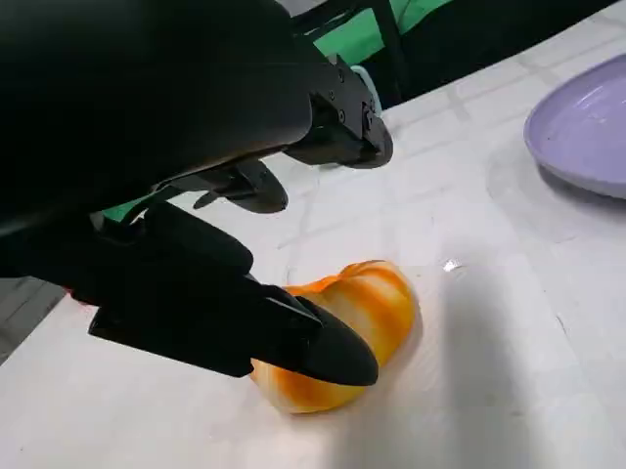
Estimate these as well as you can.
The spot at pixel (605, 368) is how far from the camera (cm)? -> 15.6 cm.
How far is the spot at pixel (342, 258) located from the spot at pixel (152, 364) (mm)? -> 181 mm.
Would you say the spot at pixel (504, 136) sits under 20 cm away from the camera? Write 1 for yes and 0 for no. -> 0
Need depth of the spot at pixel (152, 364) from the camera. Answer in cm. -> 31.7 cm.
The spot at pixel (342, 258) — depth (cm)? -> 30.9 cm.
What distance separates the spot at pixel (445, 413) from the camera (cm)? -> 17.3 cm.
